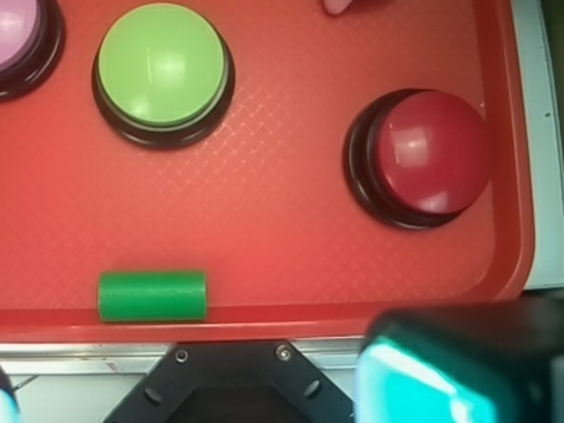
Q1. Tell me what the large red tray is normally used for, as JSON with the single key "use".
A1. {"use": "holding or carrying items"}

Q2. What's the camera's distance to the red button located at <431, 153>?
A2. around 0.276 m

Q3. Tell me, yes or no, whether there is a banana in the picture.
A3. No, there isn't.

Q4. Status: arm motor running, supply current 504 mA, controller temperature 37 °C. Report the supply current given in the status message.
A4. The supply current is 504 mA.

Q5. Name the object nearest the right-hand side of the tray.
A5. A red push button

Q6. What depth does the camera see the green cylinder located at <152, 294> at?
A6. around 0.246 m

